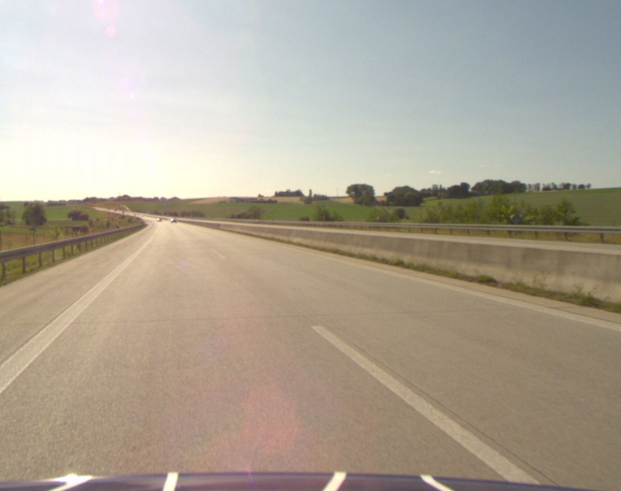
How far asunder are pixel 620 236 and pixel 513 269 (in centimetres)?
1949

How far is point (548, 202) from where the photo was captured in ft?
141

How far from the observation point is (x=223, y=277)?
13.4 meters

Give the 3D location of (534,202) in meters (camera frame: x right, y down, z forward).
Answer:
(15.61, -3.32, 42.82)

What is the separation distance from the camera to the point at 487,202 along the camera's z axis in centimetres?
4611

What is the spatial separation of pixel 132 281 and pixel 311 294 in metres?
5.05

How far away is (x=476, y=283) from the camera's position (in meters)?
12.0

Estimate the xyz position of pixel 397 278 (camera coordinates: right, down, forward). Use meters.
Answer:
(1.91, 0.80, 13.30)

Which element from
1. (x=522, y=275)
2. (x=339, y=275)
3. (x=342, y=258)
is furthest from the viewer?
(x=342, y=258)

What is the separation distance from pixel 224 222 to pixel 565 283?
5446 centimetres

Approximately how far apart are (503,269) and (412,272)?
3013 millimetres

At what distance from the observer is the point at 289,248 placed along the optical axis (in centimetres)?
2450

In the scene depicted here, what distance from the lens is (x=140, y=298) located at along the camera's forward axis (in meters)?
9.96

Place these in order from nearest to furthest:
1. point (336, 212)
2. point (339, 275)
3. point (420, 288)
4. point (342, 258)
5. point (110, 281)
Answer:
point (420, 288), point (110, 281), point (339, 275), point (342, 258), point (336, 212)

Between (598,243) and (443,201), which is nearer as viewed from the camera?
(598,243)

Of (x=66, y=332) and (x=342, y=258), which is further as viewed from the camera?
(x=342, y=258)

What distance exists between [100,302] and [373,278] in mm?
6951

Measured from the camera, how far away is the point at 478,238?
32.4 m

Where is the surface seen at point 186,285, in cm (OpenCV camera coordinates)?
(-310, 99, 1187)

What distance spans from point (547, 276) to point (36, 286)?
11.1 m

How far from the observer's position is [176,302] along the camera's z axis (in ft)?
31.0

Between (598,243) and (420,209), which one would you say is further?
(420,209)

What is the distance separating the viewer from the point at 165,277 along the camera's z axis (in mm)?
13532
